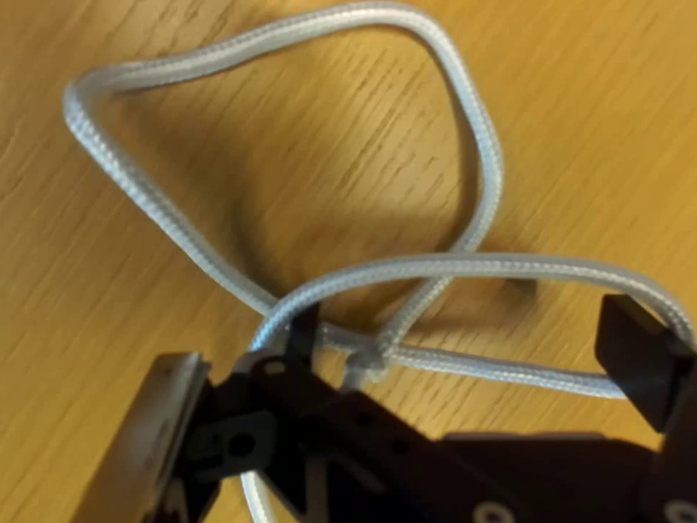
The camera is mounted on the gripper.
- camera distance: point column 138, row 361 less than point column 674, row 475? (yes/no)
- no
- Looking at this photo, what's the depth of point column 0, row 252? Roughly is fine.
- 14 centimetres from the camera.
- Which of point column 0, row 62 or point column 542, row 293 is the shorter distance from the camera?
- Point column 0, row 62, by the look of it.
